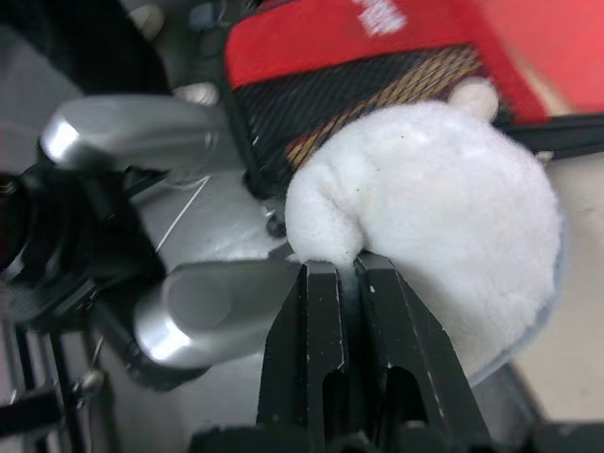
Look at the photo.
[request] checking depth order, the spot at pixel (423,299) or the spot at pixel (243,429) nearer the camera?
[reply] the spot at pixel (243,429)
[request] What is the depth value of the spot at pixel (372,138) (cm)?
[reply] around 10.3 cm
[request] Quick sanity check: the fluffy ball at (444,198) more than 20 cm out from the camera? Yes or no?
[reply] no
[request] distance camera the spot at pixel (528,201)
I need it in cm.
[reply] around 9.3 cm
[request] What distance is there between the spot at pixel (360,411) and the spot at pixel (438,278) (cm)?
[reply] around 4.0 cm
[request] Could you tell me how far apart the fluffy ball at (444,198) and the spot at pixel (528,201) really are (cm)?
[reply] around 2.1 cm
[request] How far is the spot at pixel (301,299) from me, looking through this camera (cm)?
[reply] around 7.8 cm
